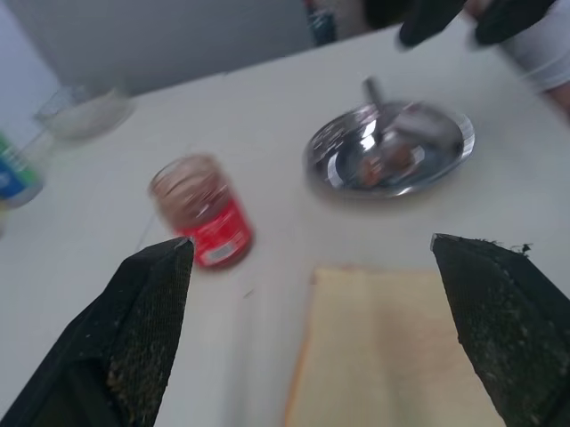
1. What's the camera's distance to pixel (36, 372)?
2.2 in
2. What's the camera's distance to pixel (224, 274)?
11.0 in
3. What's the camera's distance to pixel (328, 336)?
8.4 in
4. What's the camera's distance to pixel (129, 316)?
2.4 in
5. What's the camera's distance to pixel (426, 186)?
10.7 in
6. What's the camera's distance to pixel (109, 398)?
2.2 in
